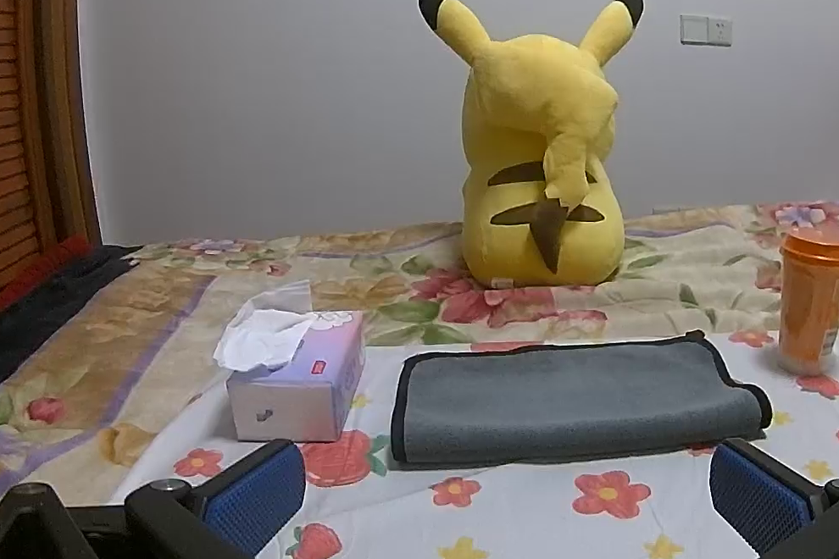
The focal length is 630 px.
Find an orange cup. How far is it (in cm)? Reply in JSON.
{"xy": [819, 257], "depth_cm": 53.5}
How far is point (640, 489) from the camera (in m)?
0.42
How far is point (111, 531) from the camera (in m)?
0.08
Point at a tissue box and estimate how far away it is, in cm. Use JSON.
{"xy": [301, 402], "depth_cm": 47.3}
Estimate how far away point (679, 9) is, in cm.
173.1
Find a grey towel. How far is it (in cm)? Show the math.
Pixel: (564, 402)
Opposite edges: (393, 414), (757, 387)
Size in pixels = sqrt((757 - 393)^2 + (414 - 387)^2) = 365 px
Actual size: about 29.8 cm
Distance from the camera = focal length * actual size / size in pixels = 630 * 29.8 / 365 = 51.4 cm
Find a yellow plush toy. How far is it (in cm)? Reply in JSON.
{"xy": [541, 207], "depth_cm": 81.4}
